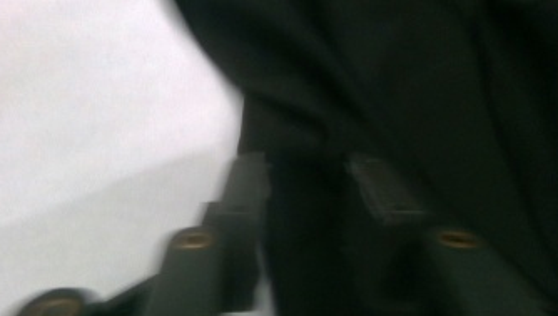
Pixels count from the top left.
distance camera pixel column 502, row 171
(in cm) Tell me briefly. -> Maybe 16.6 cm.
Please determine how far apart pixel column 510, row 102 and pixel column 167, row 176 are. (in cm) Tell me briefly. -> approx 16.7 cm
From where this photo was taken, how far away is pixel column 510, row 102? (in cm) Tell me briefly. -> Somewhere near 18.1 cm.
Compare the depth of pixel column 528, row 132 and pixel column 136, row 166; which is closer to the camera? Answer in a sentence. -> Pixel column 136, row 166 is closest.
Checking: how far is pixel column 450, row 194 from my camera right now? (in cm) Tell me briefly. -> Roughly 15.1 cm.
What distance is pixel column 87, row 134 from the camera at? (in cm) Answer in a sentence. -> It's roughly 10.6 cm from the lens.
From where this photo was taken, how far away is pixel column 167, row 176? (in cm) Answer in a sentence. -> I'd estimate 11.1 cm.
